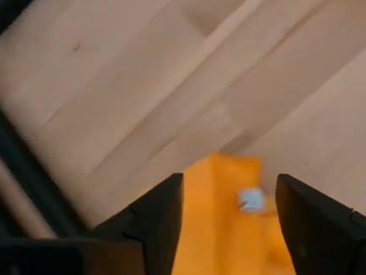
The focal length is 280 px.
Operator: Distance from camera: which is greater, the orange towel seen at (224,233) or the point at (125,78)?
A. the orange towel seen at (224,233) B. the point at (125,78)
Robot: B
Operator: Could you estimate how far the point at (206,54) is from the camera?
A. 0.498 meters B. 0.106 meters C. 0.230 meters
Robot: C
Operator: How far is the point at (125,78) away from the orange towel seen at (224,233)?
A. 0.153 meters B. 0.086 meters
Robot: A
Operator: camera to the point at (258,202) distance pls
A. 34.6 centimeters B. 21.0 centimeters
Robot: B
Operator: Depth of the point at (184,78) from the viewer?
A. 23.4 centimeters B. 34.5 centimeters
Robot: A
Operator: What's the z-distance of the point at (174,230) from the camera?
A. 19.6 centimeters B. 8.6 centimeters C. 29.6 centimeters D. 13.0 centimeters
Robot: B
